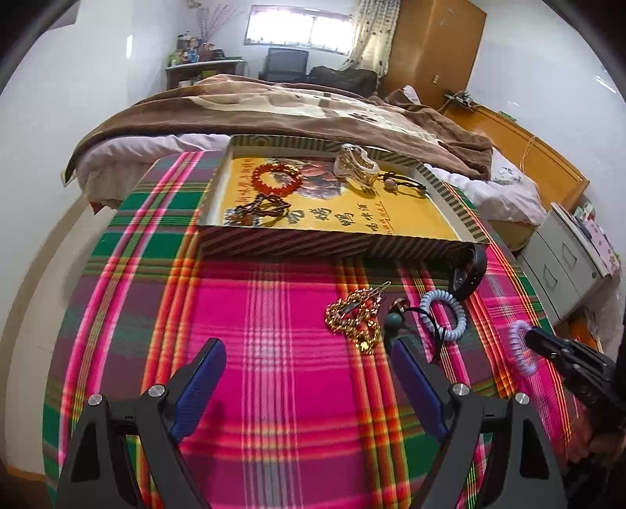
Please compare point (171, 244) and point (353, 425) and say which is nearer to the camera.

point (353, 425)

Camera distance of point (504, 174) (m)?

0.829

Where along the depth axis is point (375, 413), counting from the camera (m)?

0.136

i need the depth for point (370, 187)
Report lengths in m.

0.308

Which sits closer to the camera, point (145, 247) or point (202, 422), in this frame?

point (202, 422)

